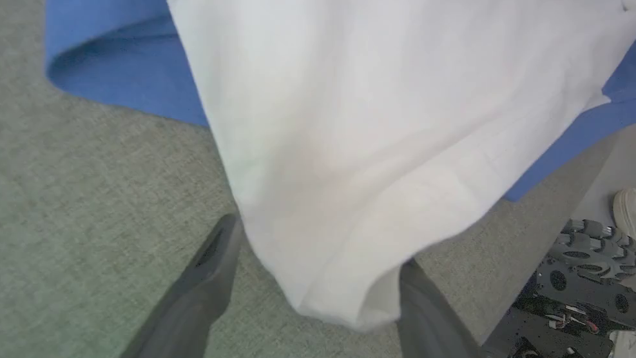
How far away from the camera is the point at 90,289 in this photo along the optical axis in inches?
3.77

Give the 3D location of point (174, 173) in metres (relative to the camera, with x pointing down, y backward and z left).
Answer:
(-0.002, -0.110, 0.050)

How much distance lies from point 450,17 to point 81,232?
6.91 inches

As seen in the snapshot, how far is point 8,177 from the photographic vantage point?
9.8 centimetres

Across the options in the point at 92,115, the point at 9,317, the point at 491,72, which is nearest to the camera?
the point at 9,317

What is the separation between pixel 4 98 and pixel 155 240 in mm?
73

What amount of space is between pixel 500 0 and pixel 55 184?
21.3cm

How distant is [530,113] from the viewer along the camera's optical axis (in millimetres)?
148

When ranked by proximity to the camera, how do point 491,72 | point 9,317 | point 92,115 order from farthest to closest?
point 491,72, point 92,115, point 9,317

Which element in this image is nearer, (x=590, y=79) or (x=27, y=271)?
(x=27, y=271)

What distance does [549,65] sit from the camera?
0.162 m

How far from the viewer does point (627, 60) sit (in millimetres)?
194

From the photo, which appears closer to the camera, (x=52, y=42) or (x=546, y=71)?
(x=52, y=42)

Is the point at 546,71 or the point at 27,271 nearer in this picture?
the point at 27,271

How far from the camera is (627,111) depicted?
0.189m

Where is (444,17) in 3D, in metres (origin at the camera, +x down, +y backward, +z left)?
(-0.077, -0.148, -0.060)

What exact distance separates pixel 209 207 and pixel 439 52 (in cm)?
11.9

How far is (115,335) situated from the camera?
94 millimetres

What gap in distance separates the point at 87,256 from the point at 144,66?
6.9cm

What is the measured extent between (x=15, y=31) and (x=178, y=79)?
0.209ft

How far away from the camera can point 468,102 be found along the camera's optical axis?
0.483 feet

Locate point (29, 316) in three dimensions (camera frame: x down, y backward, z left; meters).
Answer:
(0.041, -0.090, 0.086)

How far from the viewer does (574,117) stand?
6.47 inches
